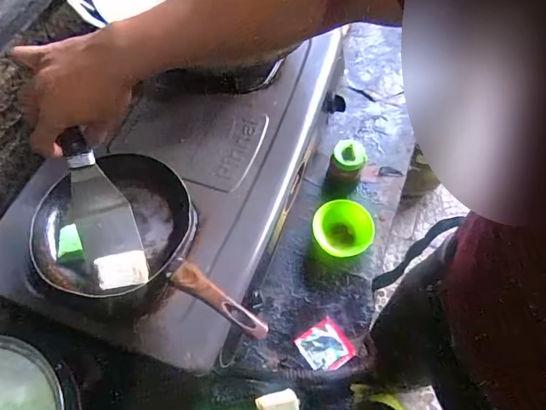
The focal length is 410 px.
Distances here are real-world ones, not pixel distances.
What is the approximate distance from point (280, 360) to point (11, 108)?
2.021 ft

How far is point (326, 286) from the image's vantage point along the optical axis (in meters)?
0.762

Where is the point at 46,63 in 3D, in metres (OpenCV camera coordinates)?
(-0.229, -0.143, 0.411)

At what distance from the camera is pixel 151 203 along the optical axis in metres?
0.620

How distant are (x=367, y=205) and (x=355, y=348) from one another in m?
0.285

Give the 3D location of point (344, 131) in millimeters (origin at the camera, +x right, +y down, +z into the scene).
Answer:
(161, -166, 913)

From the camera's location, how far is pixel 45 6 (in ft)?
2.180

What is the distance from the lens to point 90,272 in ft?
1.885

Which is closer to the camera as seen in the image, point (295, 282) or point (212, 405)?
point (212, 405)

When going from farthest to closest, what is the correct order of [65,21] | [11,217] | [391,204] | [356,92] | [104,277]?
[356,92] > [391,204] > [65,21] > [11,217] > [104,277]

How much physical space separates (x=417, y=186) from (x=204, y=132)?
92.6 cm

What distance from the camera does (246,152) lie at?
696 millimetres

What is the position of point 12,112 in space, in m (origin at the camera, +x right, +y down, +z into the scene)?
(-0.434, -0.154, 0.676)

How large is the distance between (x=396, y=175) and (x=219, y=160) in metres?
0.396

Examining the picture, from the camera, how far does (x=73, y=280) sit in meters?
0.553

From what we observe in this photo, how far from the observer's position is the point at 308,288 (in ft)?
2.492

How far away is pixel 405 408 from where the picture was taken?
48.52 inches

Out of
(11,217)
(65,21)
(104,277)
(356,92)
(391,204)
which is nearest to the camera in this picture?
(104,277)

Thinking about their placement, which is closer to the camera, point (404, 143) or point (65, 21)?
point (65, 21)

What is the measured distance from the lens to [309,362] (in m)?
0.687

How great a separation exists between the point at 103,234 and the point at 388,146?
2.041 feet

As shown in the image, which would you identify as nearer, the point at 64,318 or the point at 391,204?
the point at 64,318

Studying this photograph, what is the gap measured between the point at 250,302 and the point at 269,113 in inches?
13.17
